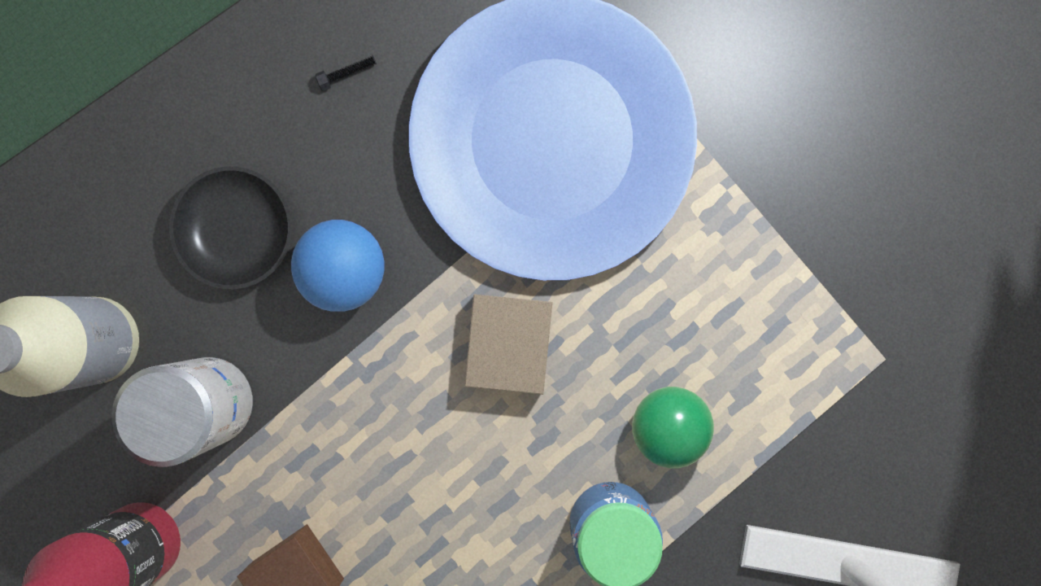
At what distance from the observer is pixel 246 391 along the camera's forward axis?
86.6cm

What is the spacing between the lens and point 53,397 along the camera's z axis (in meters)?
0.885

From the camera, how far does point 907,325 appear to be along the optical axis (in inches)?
34.83

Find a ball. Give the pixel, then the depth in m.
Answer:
(672, 427), 0.824 m

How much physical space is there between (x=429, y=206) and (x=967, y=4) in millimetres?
433

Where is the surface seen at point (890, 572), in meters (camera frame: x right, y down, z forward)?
(0.274, 0.207, 0.871)

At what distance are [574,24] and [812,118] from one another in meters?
0.193

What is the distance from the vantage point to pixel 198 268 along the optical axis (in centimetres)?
87.0

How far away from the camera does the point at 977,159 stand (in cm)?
88.5

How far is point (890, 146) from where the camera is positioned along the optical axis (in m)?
0.886

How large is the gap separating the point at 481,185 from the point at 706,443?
25.1 centimetres

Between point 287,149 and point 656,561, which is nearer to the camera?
point 656,561

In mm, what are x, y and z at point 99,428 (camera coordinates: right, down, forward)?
(-317, 102, 885)

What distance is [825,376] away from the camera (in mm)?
882

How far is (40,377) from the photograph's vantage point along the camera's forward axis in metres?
0.747

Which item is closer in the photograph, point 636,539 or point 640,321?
point 636,539

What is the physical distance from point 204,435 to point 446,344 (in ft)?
0.650

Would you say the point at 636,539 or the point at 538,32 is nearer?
the point at 636,539

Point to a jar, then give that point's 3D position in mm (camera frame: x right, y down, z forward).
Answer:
(616,535), at (64, 162, 787)
